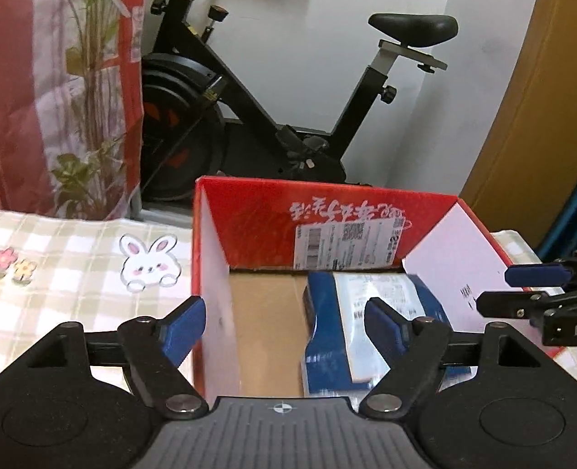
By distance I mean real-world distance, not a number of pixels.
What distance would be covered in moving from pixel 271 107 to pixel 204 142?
0.331 m

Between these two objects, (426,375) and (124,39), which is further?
(124,39)

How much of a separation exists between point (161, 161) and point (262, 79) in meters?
0.463

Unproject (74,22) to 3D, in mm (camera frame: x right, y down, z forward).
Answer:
(-388, -381, 437)

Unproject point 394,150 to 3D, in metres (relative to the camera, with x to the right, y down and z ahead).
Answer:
(0.423, -0.335, 1.290)

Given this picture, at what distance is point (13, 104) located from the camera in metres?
0.365

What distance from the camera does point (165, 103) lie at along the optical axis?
90.0 cm

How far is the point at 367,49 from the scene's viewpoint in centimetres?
104.6

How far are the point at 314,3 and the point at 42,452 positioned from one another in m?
1.232

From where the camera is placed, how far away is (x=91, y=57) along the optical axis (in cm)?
53.2

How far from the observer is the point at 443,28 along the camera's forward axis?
67.0 cm

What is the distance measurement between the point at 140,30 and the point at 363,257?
0.754 m

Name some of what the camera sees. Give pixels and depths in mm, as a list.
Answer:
- open red cardboard box (335, 206): 350 mm
- black exercise bike (248, 104): 928 mm

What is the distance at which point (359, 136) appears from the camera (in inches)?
50.08

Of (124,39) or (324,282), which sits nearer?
(324,282)

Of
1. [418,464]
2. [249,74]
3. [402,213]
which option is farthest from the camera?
[249,74]

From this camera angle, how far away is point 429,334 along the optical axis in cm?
9.1

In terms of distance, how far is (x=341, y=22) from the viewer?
991mm
